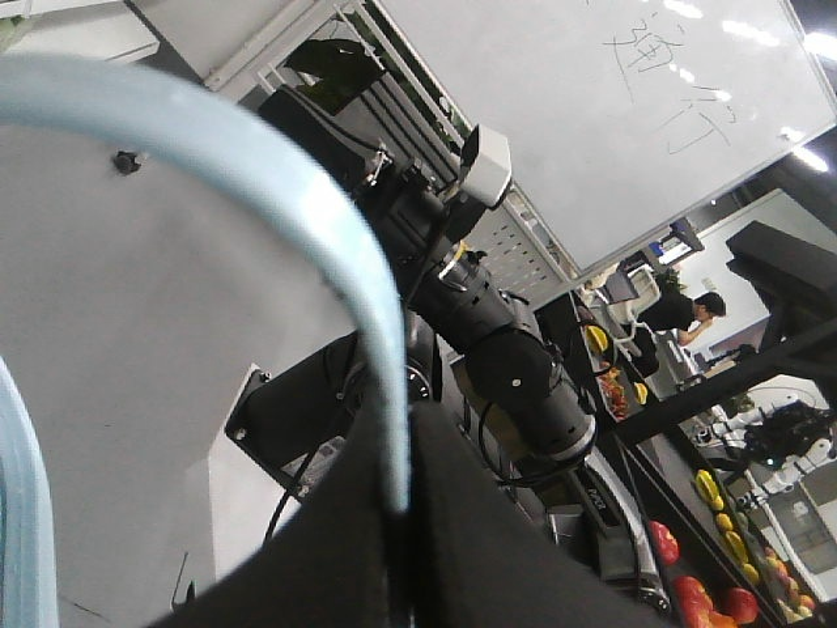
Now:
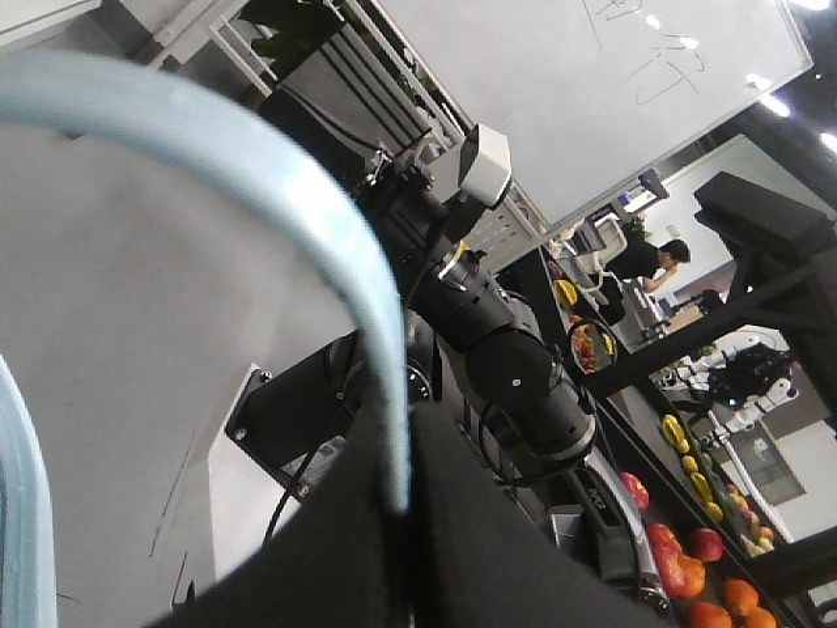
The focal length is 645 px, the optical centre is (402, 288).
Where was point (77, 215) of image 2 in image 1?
[124, 246]
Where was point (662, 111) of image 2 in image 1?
[694, 161]
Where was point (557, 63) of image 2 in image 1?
[589, 112]
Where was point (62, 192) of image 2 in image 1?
[111, 224]
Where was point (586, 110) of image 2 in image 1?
[618, 158]
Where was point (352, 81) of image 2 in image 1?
[389, 126]
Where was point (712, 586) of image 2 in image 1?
out of view
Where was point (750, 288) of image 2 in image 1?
[783, 338]
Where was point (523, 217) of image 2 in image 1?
[553, 260]
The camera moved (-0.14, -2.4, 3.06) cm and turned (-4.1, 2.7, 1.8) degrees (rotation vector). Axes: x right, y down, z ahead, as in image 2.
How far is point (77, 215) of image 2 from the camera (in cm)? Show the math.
Match in image 1: (124, 246)
Lens distortion: small
With the camera's turn undone = (124, 246) rotated by (4.1, -2.7, -1.8) degrees = (83, 207)
Shift in y = 207 − 215 = -8 px, too small to triangulate
Depth by eye ≈ 161.8 cm
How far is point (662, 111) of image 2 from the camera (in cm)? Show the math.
Match in image 1: (694, 161)
Lens distortion: small
With the camera's turn undone = (694, 161) rotated by (4.1, -2.7, -1.8) degrees = (658, 107)
Shift in x = 658 − 662 = -4 px, too small to triangulate
Depth by eye ≈ 200.6 cm
